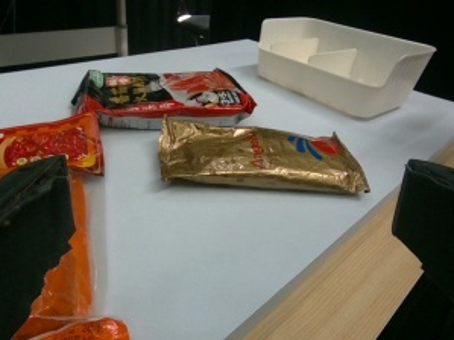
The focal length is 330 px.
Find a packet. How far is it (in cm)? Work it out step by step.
Pixel: (249, 157)
Opposite edges: (158, 148), (359, 164)
Size in pixels = sqrt((359 - 158)^2 + (164 - 148)^2) = 202 px
Physical size: about 19.2 cm
Distance = focal length * physical size / size in pixels = 330 * 19.2 / 202 = 31.4 cm
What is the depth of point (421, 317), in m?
0.227
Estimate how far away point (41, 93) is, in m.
0.441
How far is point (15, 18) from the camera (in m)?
1.748
